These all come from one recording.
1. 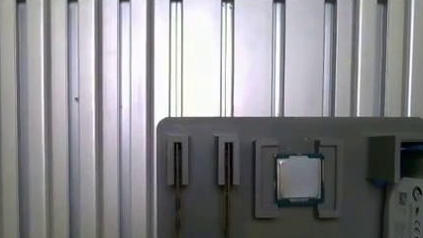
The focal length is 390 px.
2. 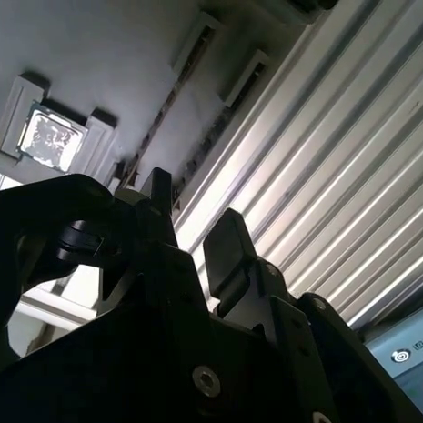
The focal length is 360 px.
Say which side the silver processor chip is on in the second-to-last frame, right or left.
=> right
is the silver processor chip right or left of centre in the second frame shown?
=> left
